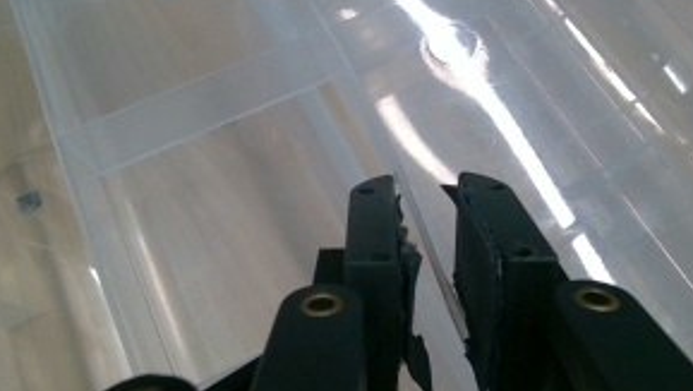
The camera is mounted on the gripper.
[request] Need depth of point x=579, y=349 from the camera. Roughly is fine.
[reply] about 6 cm
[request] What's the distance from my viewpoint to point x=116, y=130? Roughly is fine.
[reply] about 32 cm
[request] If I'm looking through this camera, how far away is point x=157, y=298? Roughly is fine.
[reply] about 29 cm
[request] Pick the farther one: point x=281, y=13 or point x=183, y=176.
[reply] point x=281, y=13
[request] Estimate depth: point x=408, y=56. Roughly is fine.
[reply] about 35 cm
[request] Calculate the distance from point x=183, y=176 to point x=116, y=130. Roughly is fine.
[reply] about 5 cm
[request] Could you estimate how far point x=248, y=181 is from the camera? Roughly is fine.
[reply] about 31 cm
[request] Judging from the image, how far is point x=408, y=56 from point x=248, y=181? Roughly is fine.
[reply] about 14 cm
